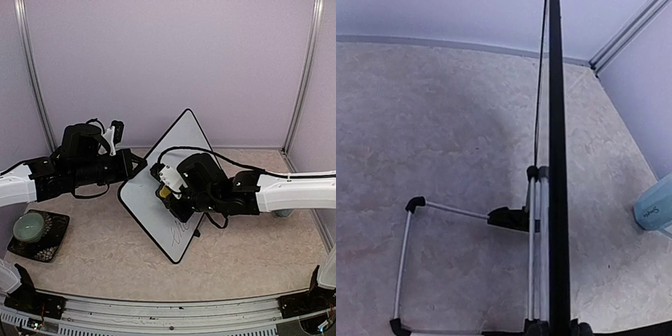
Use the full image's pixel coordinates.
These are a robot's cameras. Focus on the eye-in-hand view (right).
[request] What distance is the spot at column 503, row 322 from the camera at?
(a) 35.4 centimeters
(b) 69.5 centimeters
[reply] (a)
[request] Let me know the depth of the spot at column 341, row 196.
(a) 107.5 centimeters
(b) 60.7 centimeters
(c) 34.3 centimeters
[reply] (c)
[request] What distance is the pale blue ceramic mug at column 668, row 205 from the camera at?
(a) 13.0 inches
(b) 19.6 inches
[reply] (b)
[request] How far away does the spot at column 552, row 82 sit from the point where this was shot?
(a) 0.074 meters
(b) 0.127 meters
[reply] (b)
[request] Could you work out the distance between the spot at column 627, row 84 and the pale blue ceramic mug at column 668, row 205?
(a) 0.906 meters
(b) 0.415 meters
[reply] (b)
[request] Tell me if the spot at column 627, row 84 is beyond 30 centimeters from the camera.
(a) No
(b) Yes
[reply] (b)
